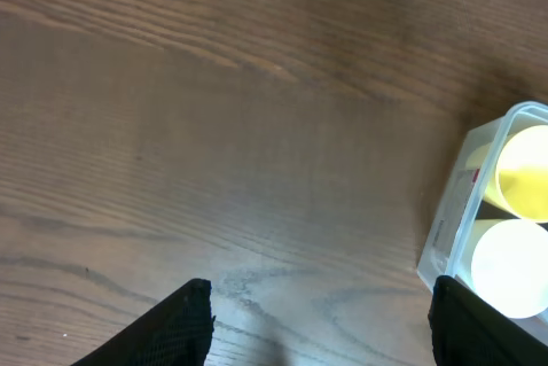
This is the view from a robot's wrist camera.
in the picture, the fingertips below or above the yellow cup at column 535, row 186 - below
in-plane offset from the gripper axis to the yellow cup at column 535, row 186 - 195 mm to the right, 87 mm down
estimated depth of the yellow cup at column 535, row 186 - 324 mm
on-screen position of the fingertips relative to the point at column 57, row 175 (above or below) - below
